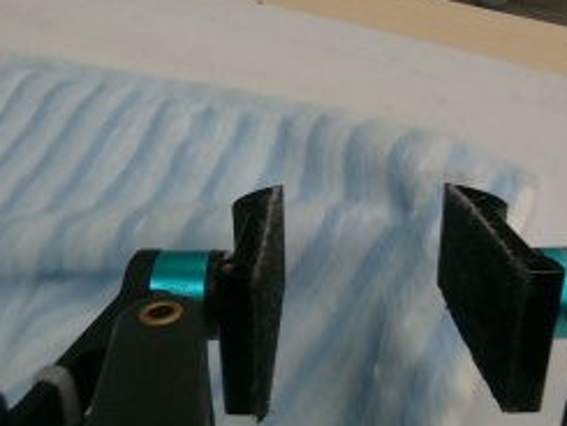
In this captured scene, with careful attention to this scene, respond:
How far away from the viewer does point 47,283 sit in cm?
17.6

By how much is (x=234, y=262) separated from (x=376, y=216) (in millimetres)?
111

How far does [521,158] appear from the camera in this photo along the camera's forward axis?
191 millimetres

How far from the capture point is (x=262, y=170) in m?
0.200

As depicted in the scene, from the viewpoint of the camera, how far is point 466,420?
0.445 feet

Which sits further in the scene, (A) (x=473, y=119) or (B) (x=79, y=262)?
(A) (x=473, y=119)

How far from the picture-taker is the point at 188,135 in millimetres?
216

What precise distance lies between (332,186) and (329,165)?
0.011m

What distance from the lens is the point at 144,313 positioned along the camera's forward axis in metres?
0.069

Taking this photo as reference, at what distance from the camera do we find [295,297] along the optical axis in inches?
6.45

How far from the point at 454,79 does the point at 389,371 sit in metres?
0.140

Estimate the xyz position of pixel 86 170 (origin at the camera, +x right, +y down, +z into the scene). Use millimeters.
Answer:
(-79, -17, 208)

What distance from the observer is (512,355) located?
0.243 feet

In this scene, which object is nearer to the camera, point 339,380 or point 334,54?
point 339,380

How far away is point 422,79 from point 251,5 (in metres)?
0.110

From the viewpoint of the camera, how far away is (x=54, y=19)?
28.3 cm

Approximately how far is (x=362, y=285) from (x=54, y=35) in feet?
0.717

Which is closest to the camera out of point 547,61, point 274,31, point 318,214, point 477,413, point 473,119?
point 477,413

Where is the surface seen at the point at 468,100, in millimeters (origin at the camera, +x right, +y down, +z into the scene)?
(81, -49, 214)

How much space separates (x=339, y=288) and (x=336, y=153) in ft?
0.200

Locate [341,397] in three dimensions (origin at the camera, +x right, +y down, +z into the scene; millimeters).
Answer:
(17, 52, 143)

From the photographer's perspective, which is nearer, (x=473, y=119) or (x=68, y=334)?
(x=68, y=334)

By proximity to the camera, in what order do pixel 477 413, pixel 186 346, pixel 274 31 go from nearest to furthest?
pixel 186 346 → pixel 477 413 → pixel 274 31
